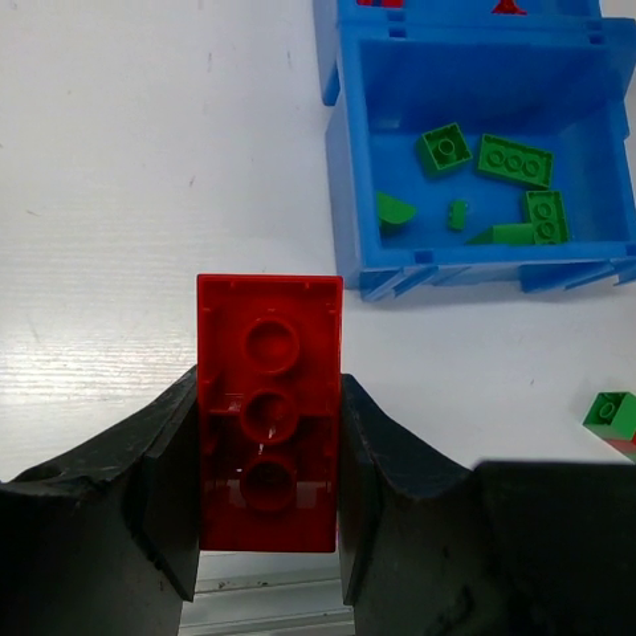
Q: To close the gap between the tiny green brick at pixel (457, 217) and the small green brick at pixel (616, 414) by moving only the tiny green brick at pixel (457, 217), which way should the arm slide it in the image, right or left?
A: right
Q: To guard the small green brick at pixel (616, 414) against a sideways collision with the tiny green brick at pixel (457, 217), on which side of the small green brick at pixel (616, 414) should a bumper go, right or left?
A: left
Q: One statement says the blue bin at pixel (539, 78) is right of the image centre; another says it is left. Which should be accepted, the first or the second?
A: the first
